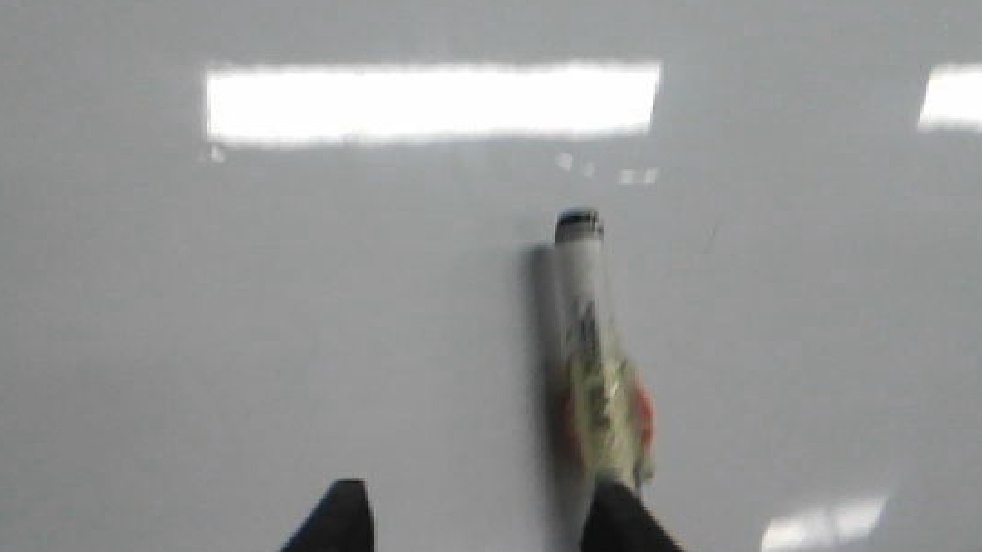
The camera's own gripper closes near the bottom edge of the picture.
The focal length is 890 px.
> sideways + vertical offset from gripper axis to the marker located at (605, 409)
The in-plane displacement from the gripper axis to the marker located at (605, 409) amounts to 3.9 cm to the right and 5.6 cm down.
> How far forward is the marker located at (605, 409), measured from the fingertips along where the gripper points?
Roughly 14.3 cm.
